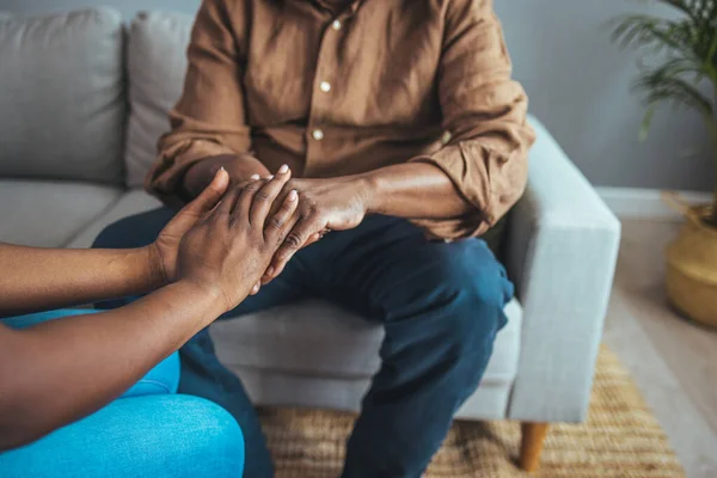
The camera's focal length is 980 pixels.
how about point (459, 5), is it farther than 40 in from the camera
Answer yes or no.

Yes

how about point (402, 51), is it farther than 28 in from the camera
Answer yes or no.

Yes

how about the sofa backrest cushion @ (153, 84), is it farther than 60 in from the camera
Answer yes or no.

Yes

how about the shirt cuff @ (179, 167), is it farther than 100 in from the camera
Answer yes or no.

No

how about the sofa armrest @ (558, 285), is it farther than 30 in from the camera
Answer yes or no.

Yes

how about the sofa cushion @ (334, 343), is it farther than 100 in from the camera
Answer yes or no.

No

